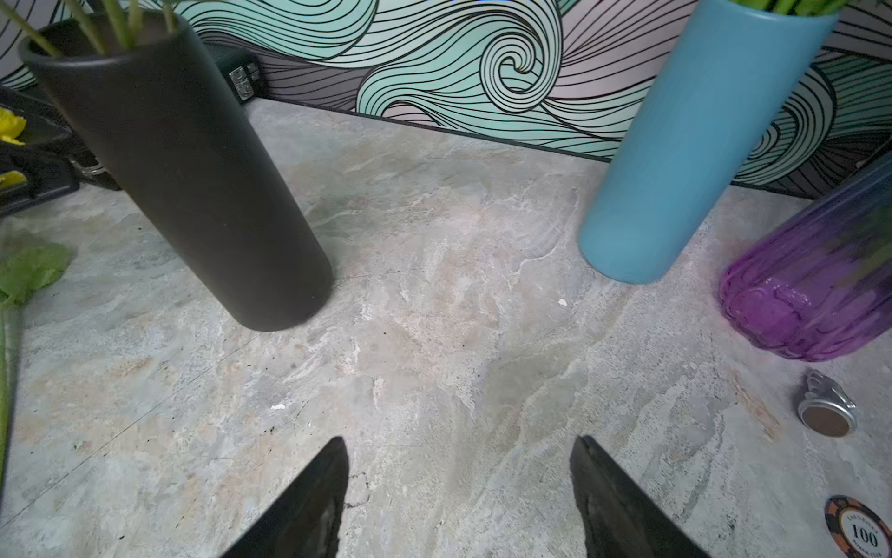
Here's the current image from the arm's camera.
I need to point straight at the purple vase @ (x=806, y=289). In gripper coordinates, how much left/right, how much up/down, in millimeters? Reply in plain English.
To center the purple vase @ (x=806, y=289) on the tool axis, the gripper moves 290 mm right and 37 mm down.

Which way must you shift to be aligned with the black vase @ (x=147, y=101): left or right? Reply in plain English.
For alignment with the black vase @ (x=147, y=101), the direction of travel is left.

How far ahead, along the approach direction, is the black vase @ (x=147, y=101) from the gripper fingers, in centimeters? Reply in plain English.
Ignoring sideways offset, the black vase @ (x=147, y=101) is ahead of the fingertips along the tool axis by 11 cm.

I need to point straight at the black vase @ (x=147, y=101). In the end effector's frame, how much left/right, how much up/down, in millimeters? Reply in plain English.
The in-plane displacement from the gripper axis to the black vase @ (x=147, y=101) amounts to 155 mm left and 91 mm up.

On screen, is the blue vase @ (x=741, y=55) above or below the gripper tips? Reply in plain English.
The blue vase @ (x=741, y=55) appears above the gripper tips in the picture.

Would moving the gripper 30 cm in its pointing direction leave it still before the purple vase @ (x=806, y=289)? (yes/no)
no

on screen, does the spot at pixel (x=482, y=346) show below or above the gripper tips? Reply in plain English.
The spot at pixel (x=482, y=346) appears above the gripper tips in the photo.

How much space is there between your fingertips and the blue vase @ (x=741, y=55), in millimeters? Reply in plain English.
The separation between the fingertips and the blue vase @ (x=741, y=55) measures 268 mm.

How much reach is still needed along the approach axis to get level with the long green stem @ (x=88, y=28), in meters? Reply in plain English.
Measured along the approach axis, the fingertips are short of the long green stem @ (x=88, y=28) by 0.12 m.

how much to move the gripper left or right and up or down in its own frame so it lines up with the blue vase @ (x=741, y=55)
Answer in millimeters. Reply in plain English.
The in-plane displacement from the gripper axis to the blue vase @ (x=741, y=55) amounts to 175 mm right and 116 mm up.

